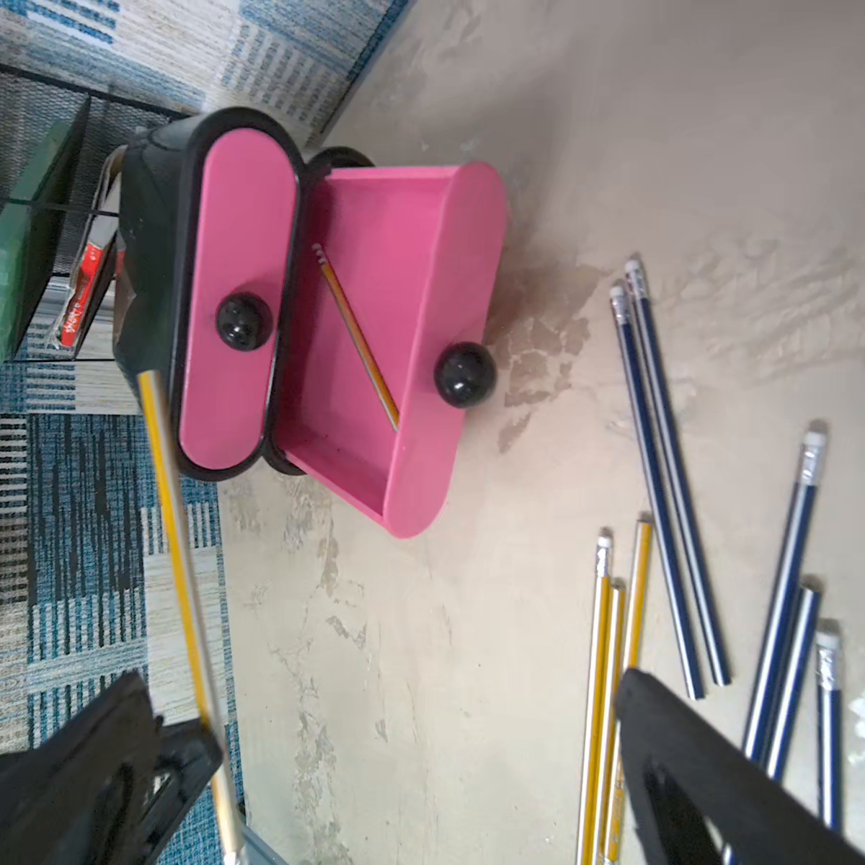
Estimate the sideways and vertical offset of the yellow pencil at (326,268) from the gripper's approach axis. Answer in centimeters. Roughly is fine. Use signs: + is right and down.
[-4, -3]
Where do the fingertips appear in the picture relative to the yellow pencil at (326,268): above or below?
below
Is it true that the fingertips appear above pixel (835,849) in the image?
yes
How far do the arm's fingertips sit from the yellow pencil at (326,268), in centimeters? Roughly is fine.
29
